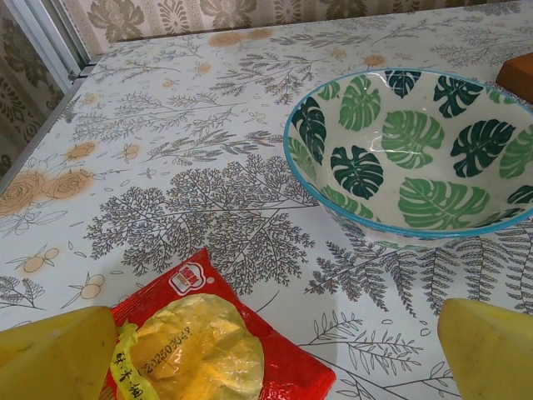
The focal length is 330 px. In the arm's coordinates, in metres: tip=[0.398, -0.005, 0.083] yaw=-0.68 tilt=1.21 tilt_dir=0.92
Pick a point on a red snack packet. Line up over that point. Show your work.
Red snack packet: pixel (295, 377)
Going straight down, the gripper lands at: (287, 371)
Error right in the picture ≈ 0.003 m
Error up in the picture ≈ -0.002 m
Picture right, in the arm's axes = (cos(yaw), sin(yaw)) = (cos(-0.68), sin(-0.68)) = (0.778, -0.629)
Picture up, in the arm's axes = (-sin(yaw), cos(yaw)) = (0.629, 0.778)
Move = error right × picture right + error up × picture up = 0.003 × (0.778, -0.629) + (-0.002) × (0.629, 0.778) = (0.001, -0.003) m
Target = tip + move = (0.398, -0.005) + (0.001, -0.003) = (0.399, -0.008) m
Distance to move = √(0.001² + (-0.003)²) = 0.003 m
Lined up before moving (within 0.02 m)? 0.003 < 0.02, so yes
